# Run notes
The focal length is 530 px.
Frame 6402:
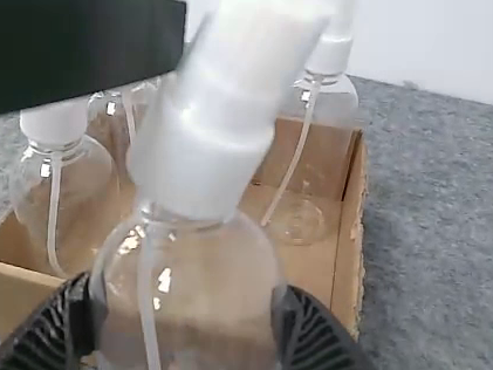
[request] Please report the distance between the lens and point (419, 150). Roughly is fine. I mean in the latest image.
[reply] 0.46 m
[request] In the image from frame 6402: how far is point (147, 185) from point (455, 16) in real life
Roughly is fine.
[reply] 0.45 m
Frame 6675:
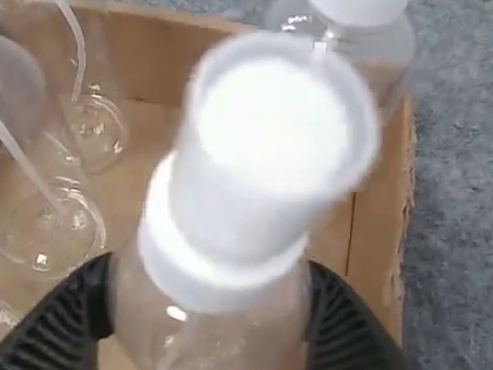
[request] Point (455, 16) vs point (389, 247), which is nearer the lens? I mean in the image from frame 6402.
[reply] point (389, 247)
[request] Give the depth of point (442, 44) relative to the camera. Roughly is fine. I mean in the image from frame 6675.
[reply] 0.26 m
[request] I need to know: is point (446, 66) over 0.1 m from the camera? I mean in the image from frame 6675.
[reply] yes
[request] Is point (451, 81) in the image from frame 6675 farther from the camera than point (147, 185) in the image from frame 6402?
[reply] yes
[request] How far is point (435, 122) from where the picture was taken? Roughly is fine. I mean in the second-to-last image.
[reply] 0.49 m
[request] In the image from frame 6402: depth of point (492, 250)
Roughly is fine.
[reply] 0.38 m
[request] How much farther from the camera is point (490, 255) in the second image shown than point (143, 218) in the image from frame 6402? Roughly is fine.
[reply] 0.10 m
